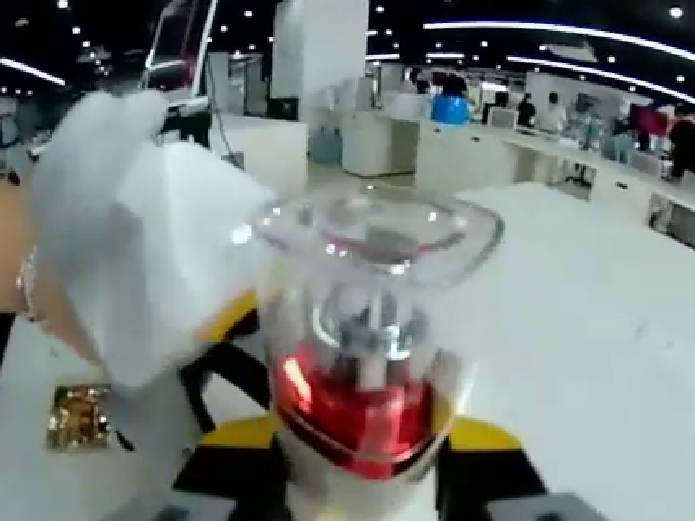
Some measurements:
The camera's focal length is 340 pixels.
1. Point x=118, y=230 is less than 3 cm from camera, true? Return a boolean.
False
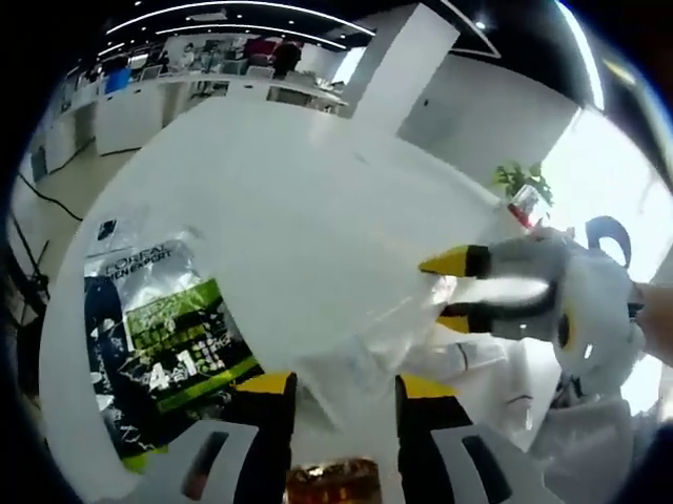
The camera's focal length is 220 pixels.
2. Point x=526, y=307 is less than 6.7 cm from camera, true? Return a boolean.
False
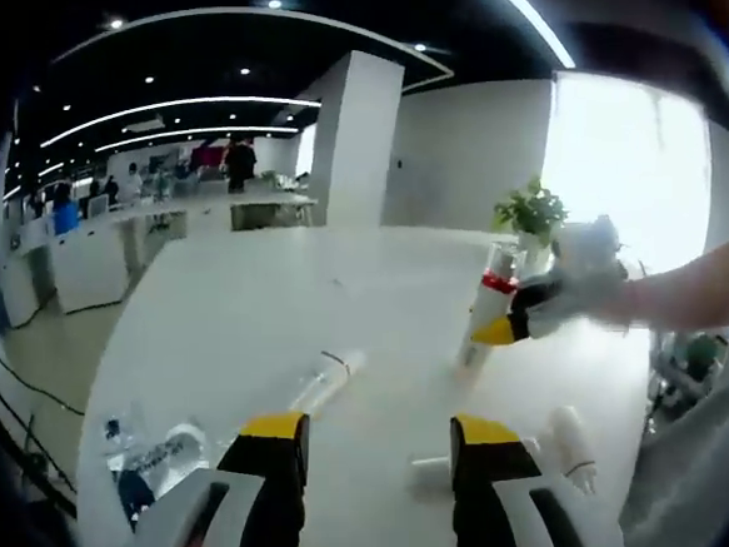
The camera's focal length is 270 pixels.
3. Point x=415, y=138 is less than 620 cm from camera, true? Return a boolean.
True
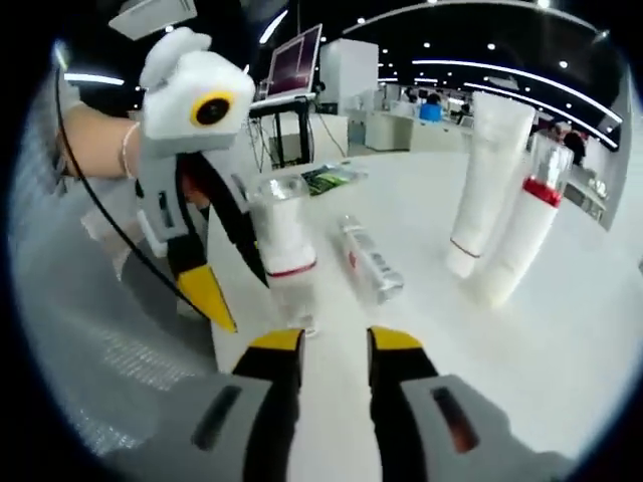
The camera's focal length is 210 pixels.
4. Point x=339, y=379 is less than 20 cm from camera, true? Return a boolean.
True
